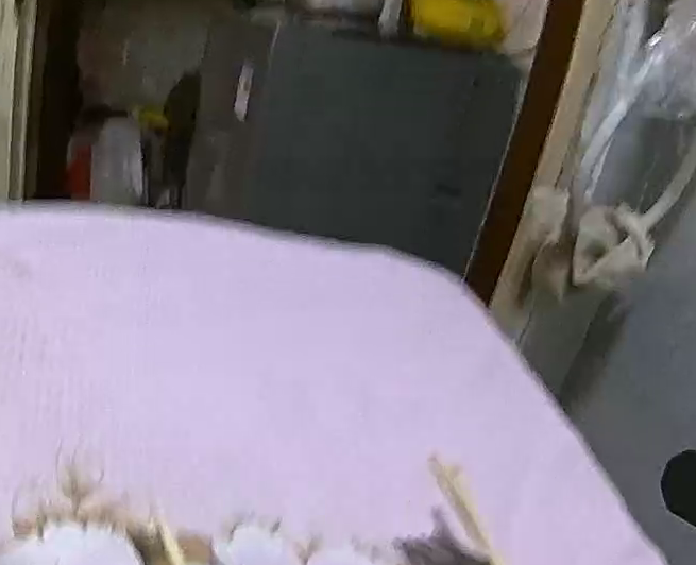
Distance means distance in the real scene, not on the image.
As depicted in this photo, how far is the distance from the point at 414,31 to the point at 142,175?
2.551ft

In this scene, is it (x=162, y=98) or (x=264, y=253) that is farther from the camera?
(x=162, y=98)

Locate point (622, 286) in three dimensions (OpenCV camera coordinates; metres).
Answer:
(0.338, -0.010, 0.756)

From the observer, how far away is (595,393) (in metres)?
0.928

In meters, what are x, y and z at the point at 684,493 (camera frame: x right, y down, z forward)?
(0.103, 0.054, 0.169)

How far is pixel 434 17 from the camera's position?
1.241 meters

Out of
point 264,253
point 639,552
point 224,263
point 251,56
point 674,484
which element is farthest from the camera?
point 251,56

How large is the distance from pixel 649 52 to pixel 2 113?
725mm

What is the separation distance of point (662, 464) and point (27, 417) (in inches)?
31.18

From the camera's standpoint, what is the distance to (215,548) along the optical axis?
200 mm

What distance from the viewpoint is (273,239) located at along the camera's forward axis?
45.3 centimetres

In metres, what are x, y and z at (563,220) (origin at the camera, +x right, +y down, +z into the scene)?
(0.268, -0.084, 0.778)

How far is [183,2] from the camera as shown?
1.769m

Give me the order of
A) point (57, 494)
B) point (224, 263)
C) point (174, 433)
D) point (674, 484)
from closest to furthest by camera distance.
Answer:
1. point (674, 484)
2. point (57, 494)
3. point (174, 433)
4. point (224, 263)

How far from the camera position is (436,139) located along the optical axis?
1.215 meters

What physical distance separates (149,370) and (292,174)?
90.8 cm

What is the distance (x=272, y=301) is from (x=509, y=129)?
1.014 m

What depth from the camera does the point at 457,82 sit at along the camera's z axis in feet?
3.856

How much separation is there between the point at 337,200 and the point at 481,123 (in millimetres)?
327

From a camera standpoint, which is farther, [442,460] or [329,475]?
[442,460]

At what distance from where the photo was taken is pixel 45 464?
0.207 m

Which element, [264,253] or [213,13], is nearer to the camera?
[264,253]

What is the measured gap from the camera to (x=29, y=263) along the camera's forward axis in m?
0.317
